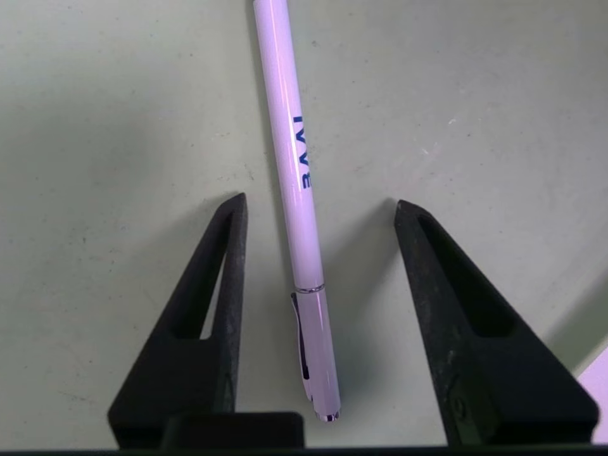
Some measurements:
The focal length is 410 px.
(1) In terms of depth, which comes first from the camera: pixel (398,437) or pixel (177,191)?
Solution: Pixel (177,191).
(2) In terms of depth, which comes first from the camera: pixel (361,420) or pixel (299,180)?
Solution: Pixel (299,180).
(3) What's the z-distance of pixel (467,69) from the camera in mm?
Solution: About 120 millimetres.
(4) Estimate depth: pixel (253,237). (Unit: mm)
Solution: About 128 millimetres.
